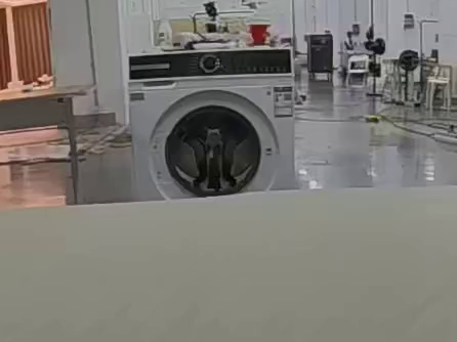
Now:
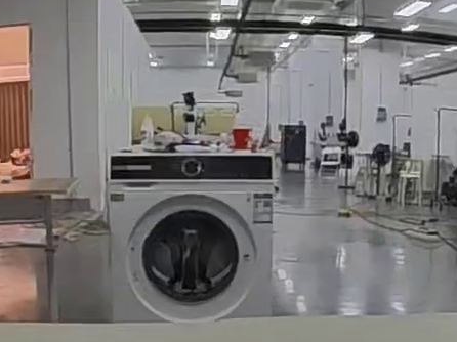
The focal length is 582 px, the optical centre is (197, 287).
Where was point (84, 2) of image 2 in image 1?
out of view
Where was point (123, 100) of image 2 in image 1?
[144, 16]
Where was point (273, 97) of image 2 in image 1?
[297, 7]
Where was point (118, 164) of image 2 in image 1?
[136, 64]
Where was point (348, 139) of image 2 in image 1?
[376, 47]
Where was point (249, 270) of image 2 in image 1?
[272, 165]
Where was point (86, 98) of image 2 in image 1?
[106, 15]
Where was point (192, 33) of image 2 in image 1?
out of view
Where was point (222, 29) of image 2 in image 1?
out of view
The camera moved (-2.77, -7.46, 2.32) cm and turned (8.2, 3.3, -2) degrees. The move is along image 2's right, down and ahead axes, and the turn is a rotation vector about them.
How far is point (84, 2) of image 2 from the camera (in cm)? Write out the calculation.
Match in image 1: out of view, so can't triangulate
Depth by eye ≈ 622.9 cm
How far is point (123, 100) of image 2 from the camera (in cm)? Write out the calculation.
Match in image 1: (144, 16)
Lens distortion: too large to triangulate
Depth by eye ≈ 745.8 cm
